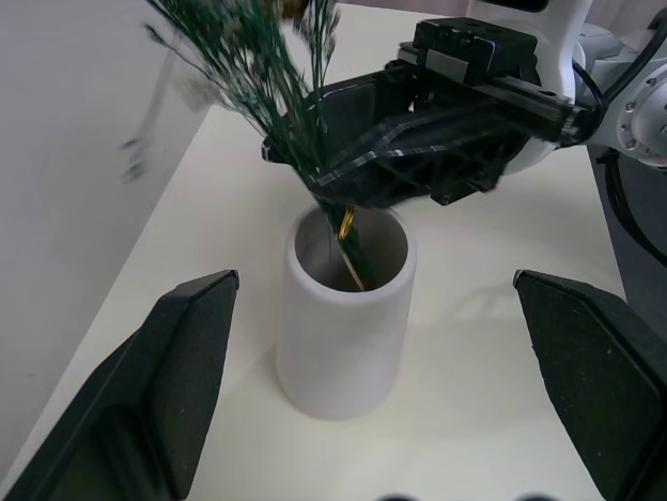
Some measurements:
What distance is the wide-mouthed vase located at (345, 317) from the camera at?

7.5 in

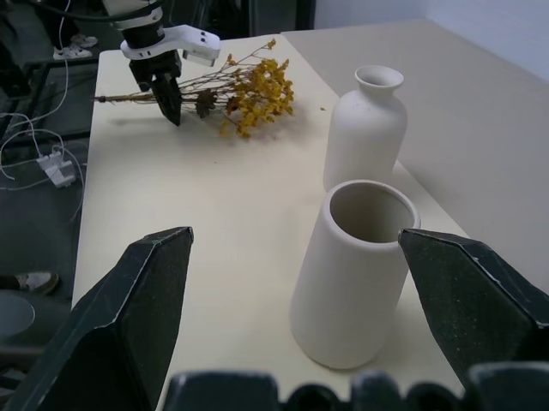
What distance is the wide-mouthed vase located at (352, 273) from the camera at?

7.6 in

